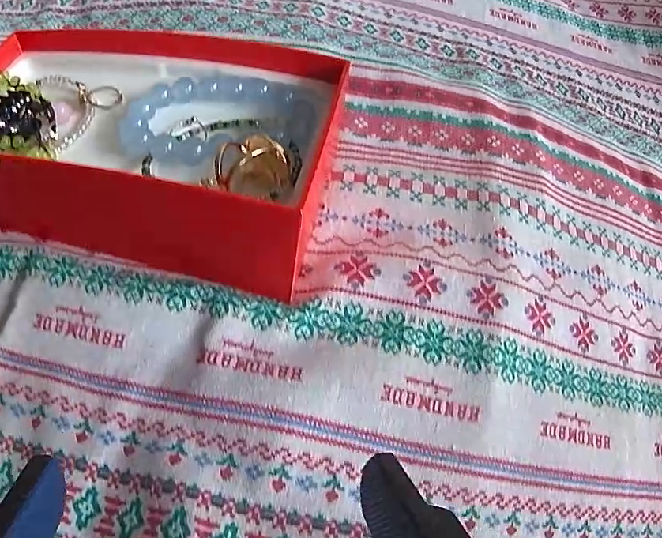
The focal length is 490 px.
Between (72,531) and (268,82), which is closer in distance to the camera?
(72,531)

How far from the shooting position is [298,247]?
6.68 inches

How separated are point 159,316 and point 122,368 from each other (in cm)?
2.6

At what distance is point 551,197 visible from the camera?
244mm

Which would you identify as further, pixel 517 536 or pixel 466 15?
pixel 466 15

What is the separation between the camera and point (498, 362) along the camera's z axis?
0.192 meters

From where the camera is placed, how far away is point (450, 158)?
253 millimetres

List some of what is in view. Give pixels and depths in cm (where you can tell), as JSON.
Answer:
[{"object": "red box", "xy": [104, 213], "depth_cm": 17.3}, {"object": "pale ring-shaped chain", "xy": [80, 98]}, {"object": "pale blue bead bracelet", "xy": [151, 114]}, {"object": "patterned cloth", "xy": [506, 401], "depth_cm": 18.5}]

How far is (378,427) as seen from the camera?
0.175m

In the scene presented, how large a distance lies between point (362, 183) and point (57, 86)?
0.528 ft

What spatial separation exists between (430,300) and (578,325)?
79 mm

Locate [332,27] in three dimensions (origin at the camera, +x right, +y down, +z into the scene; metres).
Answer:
(0.009, -0.159, 0.294)

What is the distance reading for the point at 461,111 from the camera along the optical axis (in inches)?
10.53

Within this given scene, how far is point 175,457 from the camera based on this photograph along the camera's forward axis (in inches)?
6.26

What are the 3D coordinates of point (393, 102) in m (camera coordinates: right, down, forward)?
(0.039, -0.096, 0.269)

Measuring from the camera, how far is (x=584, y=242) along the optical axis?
0.237 meters

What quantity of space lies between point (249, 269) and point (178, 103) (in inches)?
3.42

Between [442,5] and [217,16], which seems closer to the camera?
[217,16]
